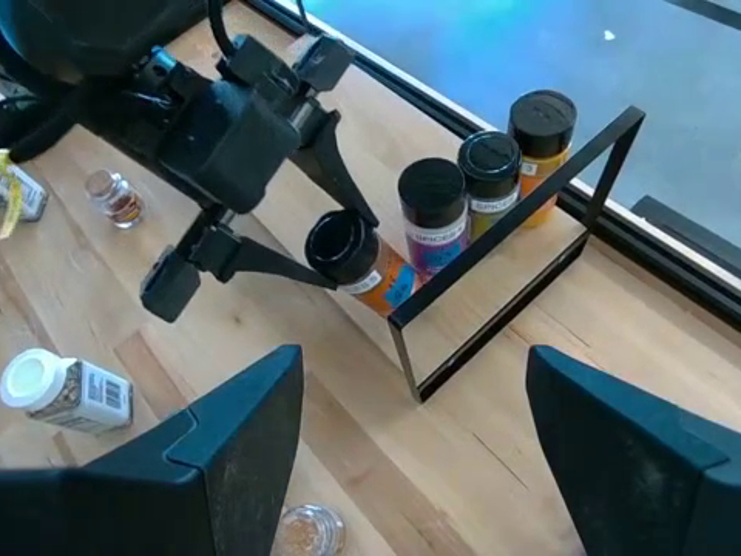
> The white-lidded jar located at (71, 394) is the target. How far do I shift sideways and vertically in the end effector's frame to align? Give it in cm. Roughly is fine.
left: 24; down: 16
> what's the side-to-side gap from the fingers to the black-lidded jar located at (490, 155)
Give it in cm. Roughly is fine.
right: 7
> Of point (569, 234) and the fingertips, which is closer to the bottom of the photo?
the fingertips
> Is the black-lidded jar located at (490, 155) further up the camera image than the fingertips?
yes
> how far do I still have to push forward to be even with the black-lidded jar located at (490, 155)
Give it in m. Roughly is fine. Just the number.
0.25
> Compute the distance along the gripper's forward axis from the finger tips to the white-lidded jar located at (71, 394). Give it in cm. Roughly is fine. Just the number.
23
